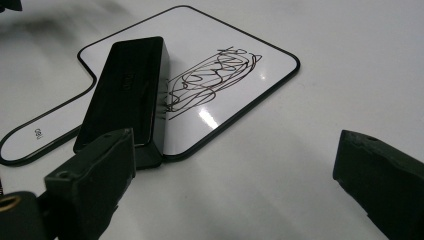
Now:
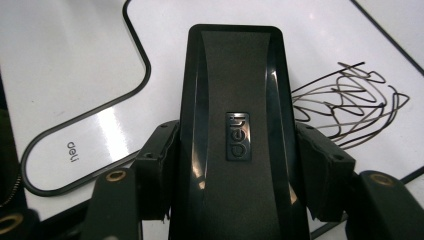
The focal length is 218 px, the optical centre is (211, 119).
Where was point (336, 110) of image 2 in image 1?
[218, 71]
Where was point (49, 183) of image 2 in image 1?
[19, 155]
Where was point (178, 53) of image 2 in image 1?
hidden
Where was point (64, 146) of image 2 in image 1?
[32, 132]
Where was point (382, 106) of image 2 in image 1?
[246, 63]
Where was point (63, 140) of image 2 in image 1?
[32, 129]
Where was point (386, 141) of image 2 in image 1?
[251, 78]
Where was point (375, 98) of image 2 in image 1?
[241, 60]
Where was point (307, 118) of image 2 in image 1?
[200, 78]
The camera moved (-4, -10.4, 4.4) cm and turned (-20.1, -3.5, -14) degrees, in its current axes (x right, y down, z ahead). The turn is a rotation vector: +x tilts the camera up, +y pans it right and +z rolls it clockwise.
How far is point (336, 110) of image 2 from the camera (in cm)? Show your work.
In image 1: (218, 71)
Lens distortion: small
With the camera's turn undone = (218, 71) rotated by (20.1, 3.5, 14) degrees = (257, -14)
Parallax in y = -14 - 110 = -124 px
Pixels from centre = -14 - 119 = -133 px
Depth = (focal length * move down - pixels from centre * move ahead) / parallax = (218 * (-10.4) - (-133) * 4.4) / (-124) = (-2267.2 - (-585.2)) / (-124) = -1682 / (-124) = 13.6 cm
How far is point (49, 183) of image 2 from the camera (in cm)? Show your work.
In image 1: (19, 155)
Lens distortion: small
With the camera's turn undone = (19, 155) rotated by (20.1, 3.5, 14) degrees = (41, 33)
Parallax in y = 33 - 183 = -150 px
Pixels from centre = 33 - 119 = -86 px
Depth = (focal length * move down - pixels from centre * move ahead) / parallax = (218 * (-10.4) - (-86) * 4.4) / (-150) = (-2267.2 - (-378.4)) / (-150) = -1888.8 / (-150) = 12.6 cm
